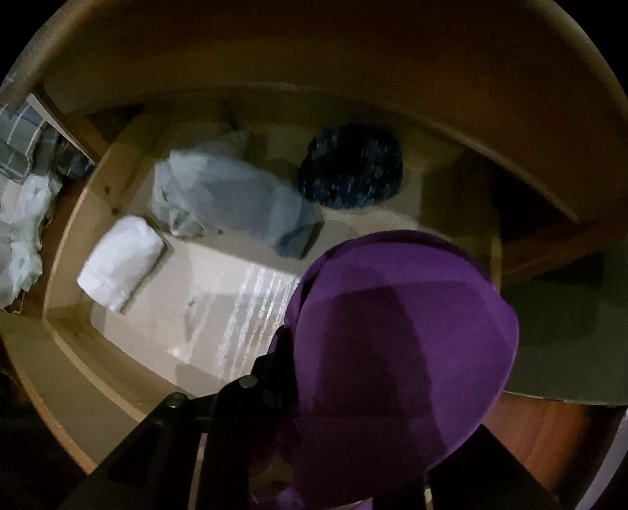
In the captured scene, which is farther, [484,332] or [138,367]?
[138,367]

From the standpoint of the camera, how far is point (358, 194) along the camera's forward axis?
184mm

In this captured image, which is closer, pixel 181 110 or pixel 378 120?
pixel 378 120

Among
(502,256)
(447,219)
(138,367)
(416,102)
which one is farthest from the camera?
(447,219)

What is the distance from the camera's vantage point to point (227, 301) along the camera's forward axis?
0.633ft

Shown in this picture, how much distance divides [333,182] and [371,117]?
0.08 m

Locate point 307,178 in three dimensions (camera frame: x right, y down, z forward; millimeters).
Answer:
(-2, -78, 192)

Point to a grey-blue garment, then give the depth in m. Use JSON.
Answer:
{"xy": [236, 196], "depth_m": 0.154}

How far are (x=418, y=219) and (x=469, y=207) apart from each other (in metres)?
0.05

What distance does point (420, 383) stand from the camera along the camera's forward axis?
71 mm

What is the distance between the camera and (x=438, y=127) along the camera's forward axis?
2.82 inches

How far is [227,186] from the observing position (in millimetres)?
154

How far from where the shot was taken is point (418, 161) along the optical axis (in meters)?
0.22

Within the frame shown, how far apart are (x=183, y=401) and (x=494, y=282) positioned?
0.605ft

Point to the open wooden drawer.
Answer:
[71,275]

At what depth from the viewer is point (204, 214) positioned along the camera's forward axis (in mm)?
163

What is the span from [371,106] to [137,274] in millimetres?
223

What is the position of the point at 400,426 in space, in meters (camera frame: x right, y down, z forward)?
(0.030, 0.052, 0.064)

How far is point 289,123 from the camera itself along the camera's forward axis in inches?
8.83
